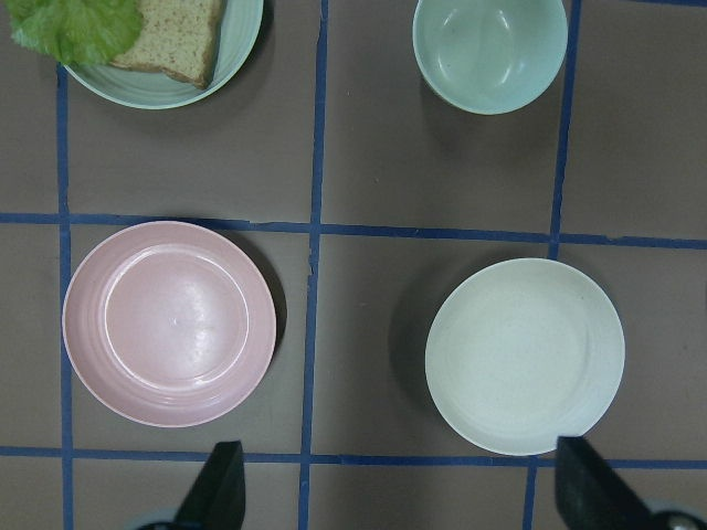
- What distance separates the pink plate at (170, 322) from the camera (m)?
- Approx. 0.512m
- Checking: how far is the cream plate at (525, 354) from point (684, 315) (m)?
- Approx. 0.176m
- Find the depth of point (578, 82). Give it in m.
- Approx. 0.506m
